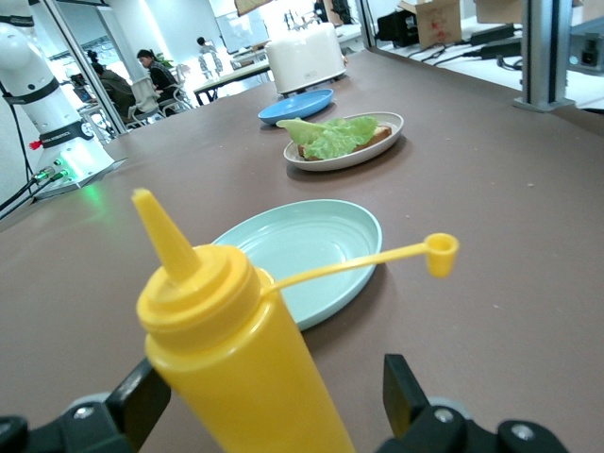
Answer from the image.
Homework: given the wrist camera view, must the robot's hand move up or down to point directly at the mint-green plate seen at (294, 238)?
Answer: up
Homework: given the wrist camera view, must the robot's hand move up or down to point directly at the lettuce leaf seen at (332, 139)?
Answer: up
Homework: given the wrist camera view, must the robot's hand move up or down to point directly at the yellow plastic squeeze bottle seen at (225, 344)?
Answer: up
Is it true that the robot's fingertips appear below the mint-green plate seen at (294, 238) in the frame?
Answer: yes
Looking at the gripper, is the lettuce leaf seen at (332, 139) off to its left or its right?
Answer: right
